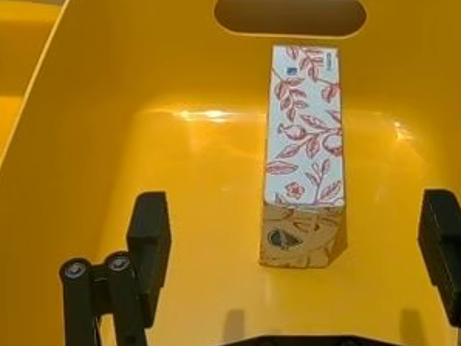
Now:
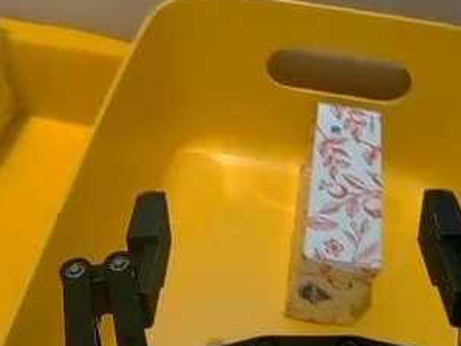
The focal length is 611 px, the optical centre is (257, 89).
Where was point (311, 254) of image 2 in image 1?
[272, 199]
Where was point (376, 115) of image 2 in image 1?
[333, 51]
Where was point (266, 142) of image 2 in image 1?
[229, 93]
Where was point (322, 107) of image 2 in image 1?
[277, 49]
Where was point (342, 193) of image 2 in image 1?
[301, 135]
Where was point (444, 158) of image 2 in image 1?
[410, 88]
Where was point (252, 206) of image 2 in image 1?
[220, 159]
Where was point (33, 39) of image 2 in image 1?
out of view
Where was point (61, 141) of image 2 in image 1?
hidden
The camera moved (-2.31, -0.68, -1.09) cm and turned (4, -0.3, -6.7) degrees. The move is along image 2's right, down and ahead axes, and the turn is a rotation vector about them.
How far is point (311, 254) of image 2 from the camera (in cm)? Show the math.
Match in image 1: (272, 199)
Lens distortion: small
With the camera's turn undone = (272, 199) rotated by (-4, 0.3, 6.7) degrees = (260, 245)
Shift in x = 260 - 311 = -51 px
Pixels from centre = 260 - 257 = 3 px
Depth = (focal length * move right - pixels from centre * move ahead) / shift = (611 * (-2.31) - 3 * (-1.09)) / (-51) = (-1411.41 - (-3.27)) / (-51) = -1408.14 / (-51) = 27.6 cm
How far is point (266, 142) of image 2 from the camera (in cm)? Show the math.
Match in image 1: (229, 93)
Lens distortion: small
With the camera's turn undone = (229, 93) rotated by (-4, 0.3, 6.7) degrees = (229, 133)
Shift in x = 229 - 266 = -37 px
Pixels from centre = 229 - 257 = -28 px
Depth = (focal length * move right - pixels from centre * move ahead) / shift = (611 * (-2.31) - (-28) * (-1.09)) / (-37) = (-1411.41 - 30.52) / (-37) = -1441.93 / (-37) = 39.0 cm
